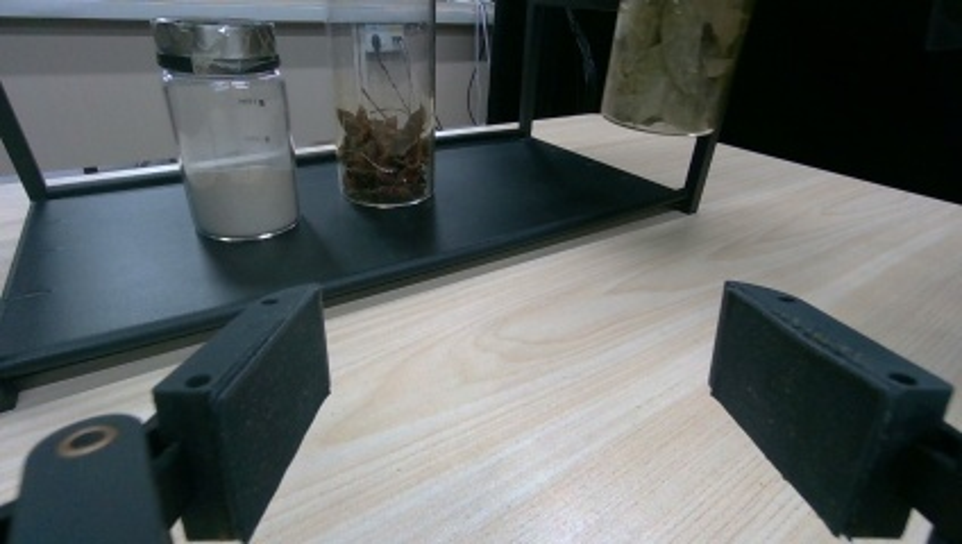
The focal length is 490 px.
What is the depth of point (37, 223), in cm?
27.3
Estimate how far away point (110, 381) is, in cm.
18.1
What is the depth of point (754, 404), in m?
0.09
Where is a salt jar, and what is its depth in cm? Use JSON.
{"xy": [218, 60], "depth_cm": 22.2}
